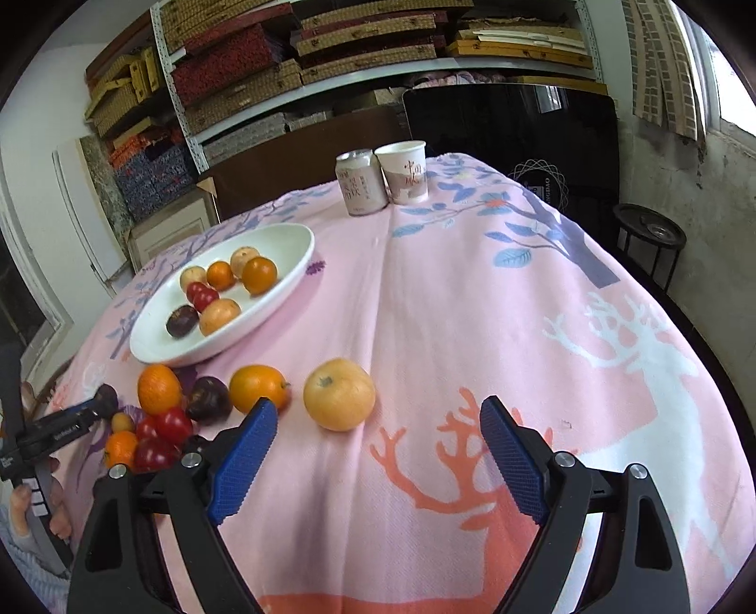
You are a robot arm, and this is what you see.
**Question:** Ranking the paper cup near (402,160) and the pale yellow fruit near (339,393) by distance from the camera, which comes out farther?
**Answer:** The paper cup

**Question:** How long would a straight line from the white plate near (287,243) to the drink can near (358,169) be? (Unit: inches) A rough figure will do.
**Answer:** 5 in

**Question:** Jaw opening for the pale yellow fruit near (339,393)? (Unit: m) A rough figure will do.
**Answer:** 0.04 m

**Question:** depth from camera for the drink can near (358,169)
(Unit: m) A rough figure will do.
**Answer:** 0.36 m

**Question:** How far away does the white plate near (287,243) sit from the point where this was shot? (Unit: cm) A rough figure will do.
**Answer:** 34 cm

